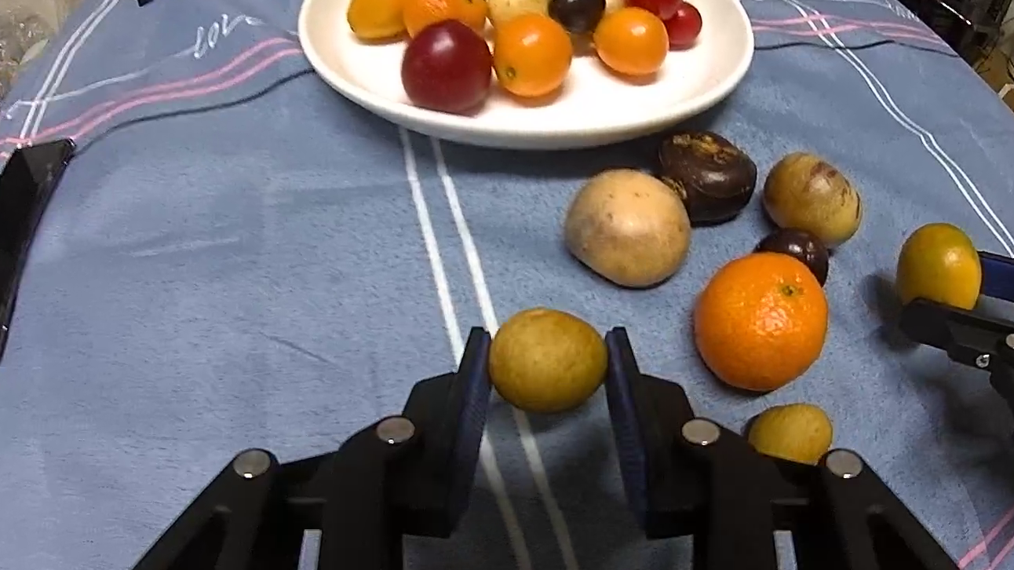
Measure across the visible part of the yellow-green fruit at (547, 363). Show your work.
Real size ≈ 2.5 cm
Opposite edges: (547, 308), (547, 412)
Size in pixels = 412 − 308 = 104 px
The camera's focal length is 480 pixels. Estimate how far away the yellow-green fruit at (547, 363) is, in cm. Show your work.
Distance from the camera = focal length × real size / size in pixels = 480 × 2.5 / 104 = 11.5 cm
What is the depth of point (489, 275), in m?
0.173
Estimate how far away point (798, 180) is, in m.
0.170
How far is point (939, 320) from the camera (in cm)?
12.8
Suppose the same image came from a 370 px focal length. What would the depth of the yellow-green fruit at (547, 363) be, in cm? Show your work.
Distance from the camera = focal length × real size / size in pixels = 370 × 2.5 / 104 = 8.9 cm
